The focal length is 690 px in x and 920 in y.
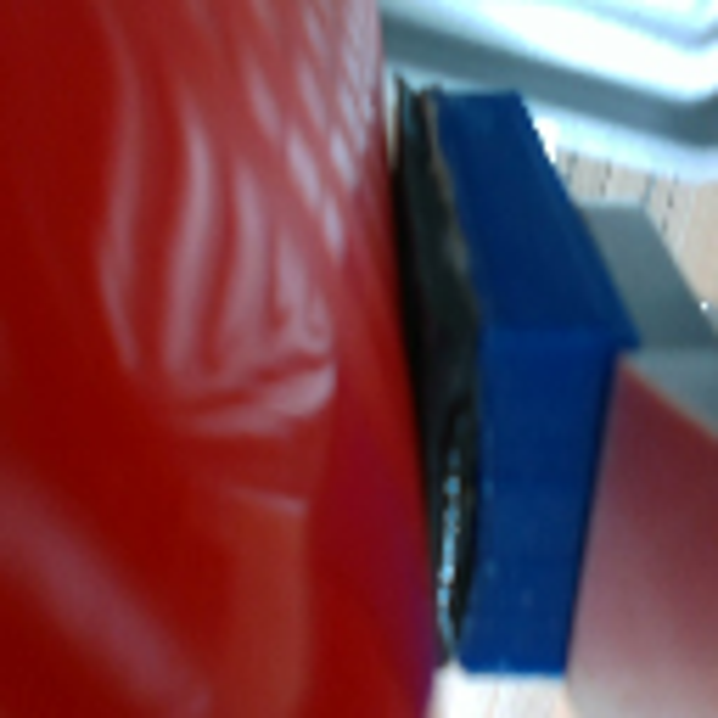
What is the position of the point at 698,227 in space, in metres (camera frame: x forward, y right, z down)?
(0.305, 0.147, -0.042)

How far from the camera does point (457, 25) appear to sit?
268 mm

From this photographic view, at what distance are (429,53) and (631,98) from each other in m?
0.081

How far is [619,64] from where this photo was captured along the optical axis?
0.902ft

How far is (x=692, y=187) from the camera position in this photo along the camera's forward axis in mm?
296

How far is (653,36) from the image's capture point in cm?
27.0

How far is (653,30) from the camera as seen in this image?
0.880ft

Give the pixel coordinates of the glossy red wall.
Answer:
(199, 367)

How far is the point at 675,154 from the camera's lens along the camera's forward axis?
284 mm

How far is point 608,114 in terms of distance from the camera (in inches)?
10.94

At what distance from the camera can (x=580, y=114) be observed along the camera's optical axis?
0.910ft

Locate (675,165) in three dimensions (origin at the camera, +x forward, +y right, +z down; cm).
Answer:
(28.7, 12.9, -5.9)
